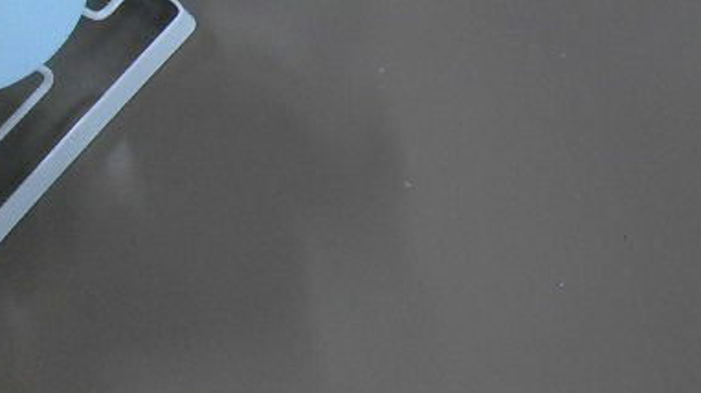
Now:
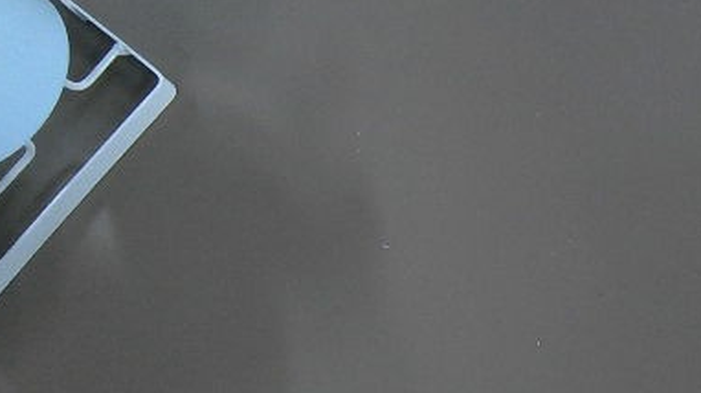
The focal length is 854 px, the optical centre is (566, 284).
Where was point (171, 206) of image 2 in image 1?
[190, 140]
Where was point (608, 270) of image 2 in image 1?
[634, 214]
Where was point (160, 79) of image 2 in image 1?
[180, 11]
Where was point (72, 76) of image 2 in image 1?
[91, 4]
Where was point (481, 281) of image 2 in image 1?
[505, 222]
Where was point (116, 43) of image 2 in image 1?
out of view
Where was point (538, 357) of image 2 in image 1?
[562, 299]
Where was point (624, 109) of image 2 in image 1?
[653, 50]
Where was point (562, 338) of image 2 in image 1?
[586, 281]
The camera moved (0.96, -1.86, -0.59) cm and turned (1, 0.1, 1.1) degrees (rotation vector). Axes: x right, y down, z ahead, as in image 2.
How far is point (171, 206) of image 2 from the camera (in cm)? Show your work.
Match in image 1: (190, 140)
Lens distortion: small
Corrected for the turn = (190, 140) rotated by (-1, -0.1, -1.1) degrees = (187, 162)
Shift in y = 162 - 206 = -44 px
Pixels from centre = 162 - 284 = -122 px
Depth = (focal length × move down - pixels from centre × move ahead) / shift = (854 × (-1.86) - (-122) × (-0.59)) / (-44) = (-1588.44 - 71.98) / (-44) = -1660.42 / (-44) = 37.7 cm
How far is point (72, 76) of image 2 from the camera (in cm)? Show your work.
Match in image 1: (91, 4)
Lens distortion: small
Corrected for the turn = (91, 4) rotated by (-1, -0.1, -1.1) degrees = (87, 29)
Shift in y = 29 - 76 = -47 px
Pixels from centre = 29 - 284 = -255 px
Depth = (focal length × move down - pixels from centre × move ahead) / shift = (854 × (-1.86) - (-255) × (-0.59)) / (-47) = (-1588.44 - 150.45) / (-47) = -1738.89 / (-47) = 37.0 cm
